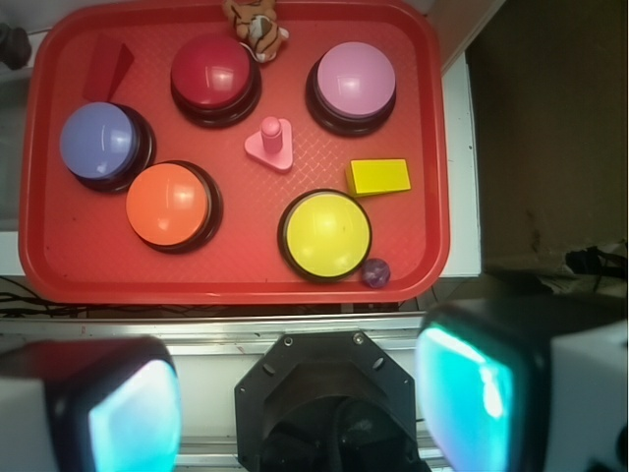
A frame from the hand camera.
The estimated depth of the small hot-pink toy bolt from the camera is 26.9 cm.
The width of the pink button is 7.3 cm.
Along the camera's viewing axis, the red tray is 29.6 cm out.
